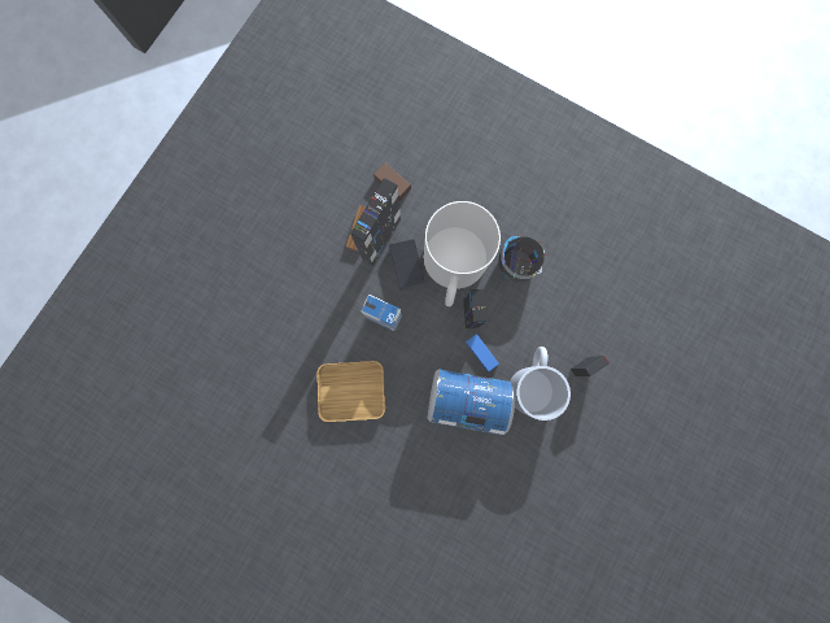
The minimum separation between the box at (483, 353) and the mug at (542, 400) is 1.1 inches.
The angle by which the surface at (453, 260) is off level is 0°.
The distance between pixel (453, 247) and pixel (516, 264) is 4.0 inches.
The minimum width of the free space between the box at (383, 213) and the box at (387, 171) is 1.0 inches.
